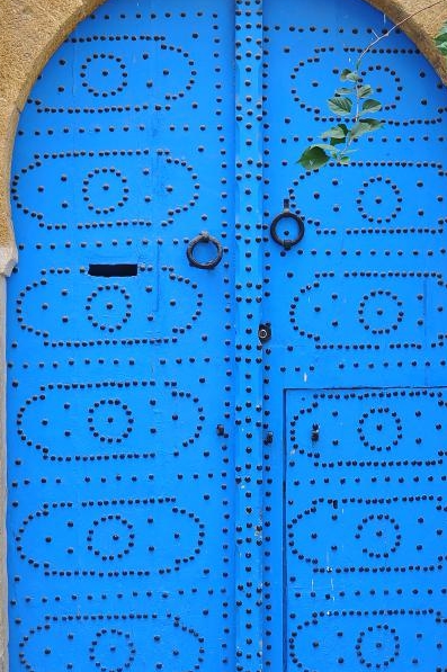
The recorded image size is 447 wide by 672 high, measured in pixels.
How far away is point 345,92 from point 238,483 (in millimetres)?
1390

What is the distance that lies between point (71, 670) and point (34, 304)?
1252mm

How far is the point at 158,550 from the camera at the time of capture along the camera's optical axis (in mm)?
3669

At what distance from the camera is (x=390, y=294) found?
12.1 feet

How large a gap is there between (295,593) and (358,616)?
235mm

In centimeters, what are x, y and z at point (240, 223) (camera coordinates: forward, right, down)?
(362, 6, -39)

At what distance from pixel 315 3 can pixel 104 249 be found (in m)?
1.15

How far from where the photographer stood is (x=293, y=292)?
12.0ft

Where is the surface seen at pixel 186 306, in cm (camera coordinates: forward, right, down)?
(365, -13, -10)

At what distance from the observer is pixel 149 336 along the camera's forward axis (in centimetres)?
364

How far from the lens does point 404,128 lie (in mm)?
3683

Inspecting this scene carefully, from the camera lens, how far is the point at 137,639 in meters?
3.67

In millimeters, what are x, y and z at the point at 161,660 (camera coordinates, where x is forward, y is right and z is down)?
(3680, -212, 1114)

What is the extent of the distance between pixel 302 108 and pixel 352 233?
474 mm

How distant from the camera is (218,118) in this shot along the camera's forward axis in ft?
12.0

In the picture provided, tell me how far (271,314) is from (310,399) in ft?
1.07

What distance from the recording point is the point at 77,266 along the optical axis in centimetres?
361

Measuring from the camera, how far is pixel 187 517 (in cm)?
367
